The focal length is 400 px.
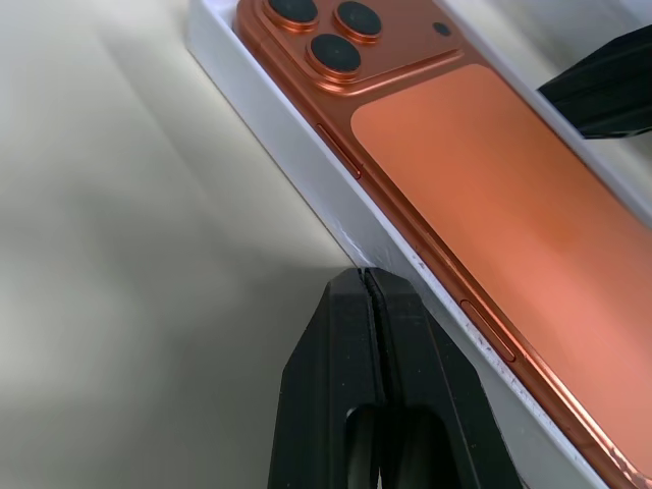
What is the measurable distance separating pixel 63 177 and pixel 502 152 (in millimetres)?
115

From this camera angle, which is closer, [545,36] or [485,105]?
[485,105]

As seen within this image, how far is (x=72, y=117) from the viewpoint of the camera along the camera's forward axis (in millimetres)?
100

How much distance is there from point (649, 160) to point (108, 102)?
21.6 cm

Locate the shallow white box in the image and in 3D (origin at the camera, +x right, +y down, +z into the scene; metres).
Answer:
[275, 131], at (-0.014, -0.031, 0.107)

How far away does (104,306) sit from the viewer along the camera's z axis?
0.086 m

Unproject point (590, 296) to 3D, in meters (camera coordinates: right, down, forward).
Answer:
(0.066, 0.013, 0.100)

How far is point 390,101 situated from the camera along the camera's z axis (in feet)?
0.351

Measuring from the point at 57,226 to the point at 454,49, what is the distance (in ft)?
0.413

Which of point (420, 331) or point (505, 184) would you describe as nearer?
point (420, 331)

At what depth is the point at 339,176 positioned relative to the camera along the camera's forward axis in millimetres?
96

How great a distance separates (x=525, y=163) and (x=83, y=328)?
121 mm

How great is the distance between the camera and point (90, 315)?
84 millimetres

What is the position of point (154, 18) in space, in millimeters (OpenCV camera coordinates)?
(-52, -69, 119)

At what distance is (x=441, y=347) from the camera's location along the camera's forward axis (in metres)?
0.065

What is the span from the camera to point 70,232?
0.294ft

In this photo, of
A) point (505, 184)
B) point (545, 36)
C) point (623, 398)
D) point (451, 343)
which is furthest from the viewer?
point (545, 36)

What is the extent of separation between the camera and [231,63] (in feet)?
0.357
